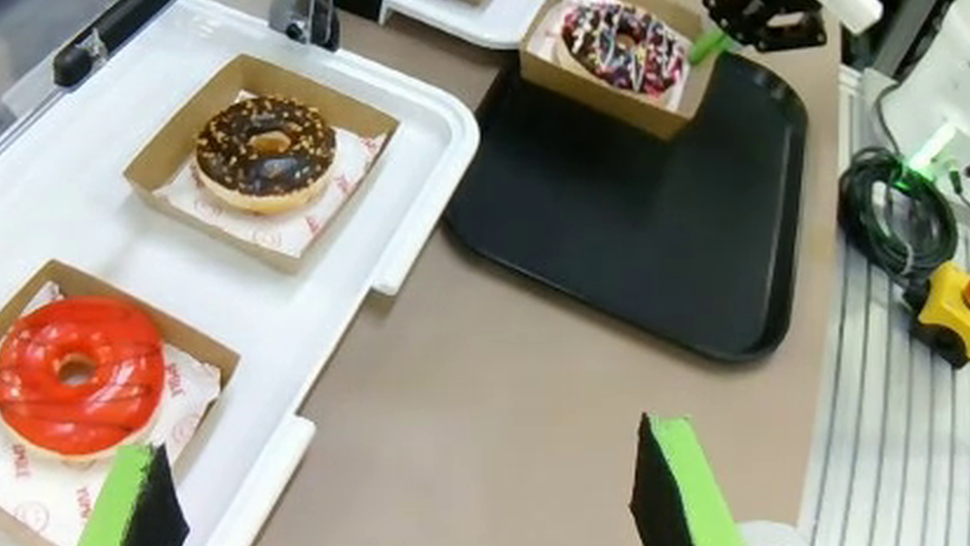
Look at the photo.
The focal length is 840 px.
### If the black tray @ (668, 235) gets towed away from the middle of the image, which side goes first, left or right?
right

### Would a person facing the camera need to reach to their right to get the red donut @ (80, 369)?
yes

### Reading across the image the way English is read, which one comes later, the chocolate-glazed donut @ (268, 148) or the red donut @ (80, 369)?
the chocolate-glazed donut

### With y measured upward from the image's bottom edge, which of the red donut @ (80, 369) or the chocolate-glazed donut @ (268, 148) comes first when sorting by y descending?
the chocolate-glazed donut

